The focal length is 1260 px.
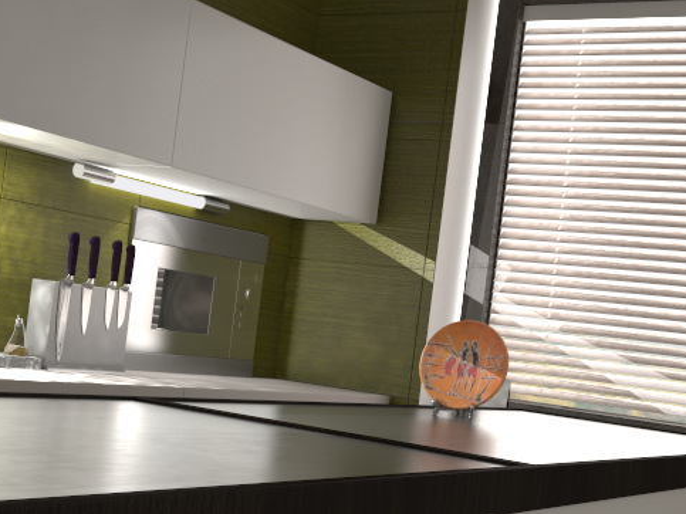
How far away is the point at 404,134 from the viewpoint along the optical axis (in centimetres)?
411

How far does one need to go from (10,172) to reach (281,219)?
122cm

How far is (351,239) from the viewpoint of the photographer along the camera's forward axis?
4.16 meters

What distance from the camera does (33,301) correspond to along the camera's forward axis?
317 cm

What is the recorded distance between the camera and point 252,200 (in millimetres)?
3841

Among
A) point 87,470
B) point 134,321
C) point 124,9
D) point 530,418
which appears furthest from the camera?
point 134,321

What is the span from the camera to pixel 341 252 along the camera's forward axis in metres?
4.18

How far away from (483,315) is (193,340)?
939 mm

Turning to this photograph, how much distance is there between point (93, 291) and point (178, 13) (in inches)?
29.1

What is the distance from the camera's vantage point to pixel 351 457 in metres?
1.39

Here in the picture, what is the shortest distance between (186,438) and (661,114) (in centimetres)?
1313

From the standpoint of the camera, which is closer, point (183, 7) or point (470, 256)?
point (183, 7)

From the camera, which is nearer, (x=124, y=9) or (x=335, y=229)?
(x=124, y=9)

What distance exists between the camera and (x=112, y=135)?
301 cm

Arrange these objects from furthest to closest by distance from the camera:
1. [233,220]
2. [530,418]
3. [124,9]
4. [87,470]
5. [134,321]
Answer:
[233,220] > [134,321] > [124,9] > [530,418] > [87,470]

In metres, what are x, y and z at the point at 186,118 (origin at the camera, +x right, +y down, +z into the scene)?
(-0.40, -0.35, 3.24)

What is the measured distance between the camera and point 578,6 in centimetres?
404

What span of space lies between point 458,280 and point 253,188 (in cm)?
93

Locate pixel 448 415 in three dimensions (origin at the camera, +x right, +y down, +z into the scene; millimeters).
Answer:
(208, 314, 2488)

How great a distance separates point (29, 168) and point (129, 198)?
0.40 metres

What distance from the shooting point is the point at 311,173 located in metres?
3.76

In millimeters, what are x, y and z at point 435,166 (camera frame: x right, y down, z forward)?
(294, -286, 4034)

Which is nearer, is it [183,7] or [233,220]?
[183,7]
